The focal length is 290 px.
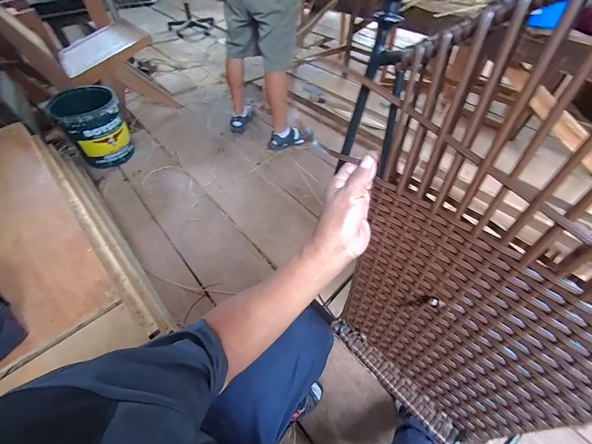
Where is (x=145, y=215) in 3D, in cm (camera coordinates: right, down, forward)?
(-68.6, -3.0, 132.2)

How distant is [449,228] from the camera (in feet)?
0.927

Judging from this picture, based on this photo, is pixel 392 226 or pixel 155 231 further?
pixel 155 231

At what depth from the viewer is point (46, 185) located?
1057 millimetres

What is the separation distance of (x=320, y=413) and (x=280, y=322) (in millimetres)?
688

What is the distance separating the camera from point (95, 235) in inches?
36.00

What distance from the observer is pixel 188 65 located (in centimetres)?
249.1

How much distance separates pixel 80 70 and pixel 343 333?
6.384ft

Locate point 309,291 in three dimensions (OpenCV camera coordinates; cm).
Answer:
(1.6, 8.5, 35.1)

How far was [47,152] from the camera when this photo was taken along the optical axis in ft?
4.020

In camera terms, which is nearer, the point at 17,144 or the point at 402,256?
the point at 402,256

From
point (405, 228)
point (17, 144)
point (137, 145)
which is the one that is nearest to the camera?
point (405, 228)

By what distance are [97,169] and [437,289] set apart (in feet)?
5.714

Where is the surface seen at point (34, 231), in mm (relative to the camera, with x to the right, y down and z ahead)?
(-782, 30, 868)

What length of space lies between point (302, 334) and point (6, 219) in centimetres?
102.9

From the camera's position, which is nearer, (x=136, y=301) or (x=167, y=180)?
(x=136, y=301)

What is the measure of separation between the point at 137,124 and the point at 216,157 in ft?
2.705

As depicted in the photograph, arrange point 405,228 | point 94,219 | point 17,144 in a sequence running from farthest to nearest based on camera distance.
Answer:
point 17,144 > point 94,219 > point 405,228

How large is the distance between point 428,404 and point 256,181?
122.9cm

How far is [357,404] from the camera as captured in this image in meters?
0.867

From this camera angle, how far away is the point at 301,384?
48.8cm

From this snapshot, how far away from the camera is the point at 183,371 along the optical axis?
0.883 feet

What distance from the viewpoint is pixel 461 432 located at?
356 millimetres
